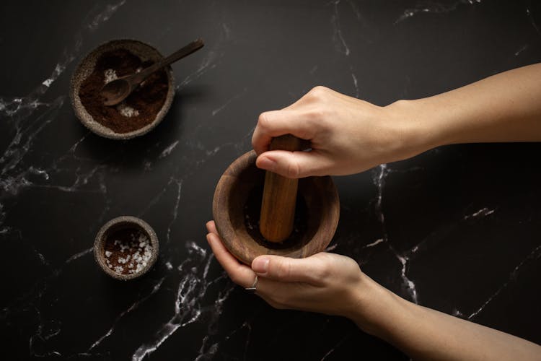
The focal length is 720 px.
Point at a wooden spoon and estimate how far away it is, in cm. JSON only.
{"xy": [136, 79], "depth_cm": 76.0}
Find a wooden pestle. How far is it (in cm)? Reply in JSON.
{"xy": [279, 196], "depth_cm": 67.3}
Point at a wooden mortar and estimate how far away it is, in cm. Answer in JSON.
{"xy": [248, 209], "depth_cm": 73.9}
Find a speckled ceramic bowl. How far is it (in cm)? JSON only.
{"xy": [89, 69], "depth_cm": 76.9}
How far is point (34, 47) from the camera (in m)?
0.80
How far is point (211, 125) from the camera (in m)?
0.78
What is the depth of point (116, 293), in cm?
75.9
